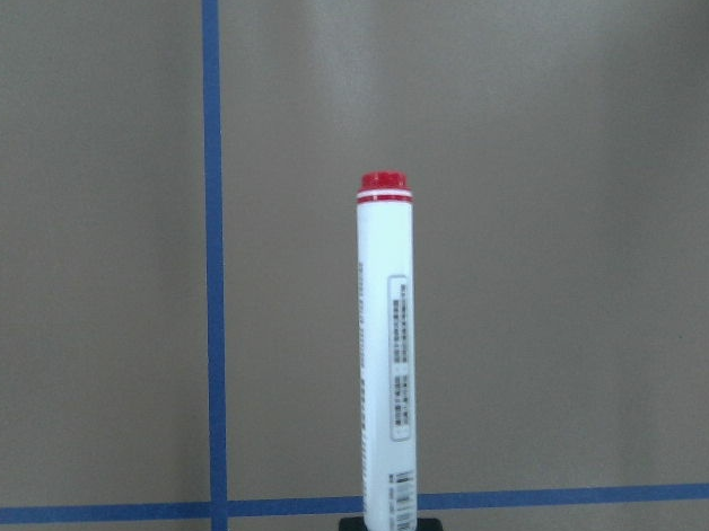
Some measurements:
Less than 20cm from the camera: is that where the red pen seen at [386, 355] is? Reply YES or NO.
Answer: YES
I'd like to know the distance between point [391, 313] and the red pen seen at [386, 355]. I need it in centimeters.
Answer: Somewhere around 1.1cm.
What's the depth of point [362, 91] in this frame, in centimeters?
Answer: I'd estimate 32.6cm.
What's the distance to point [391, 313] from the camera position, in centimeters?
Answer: It's about 13.2cm away.
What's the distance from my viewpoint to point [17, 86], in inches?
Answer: 12.4in.
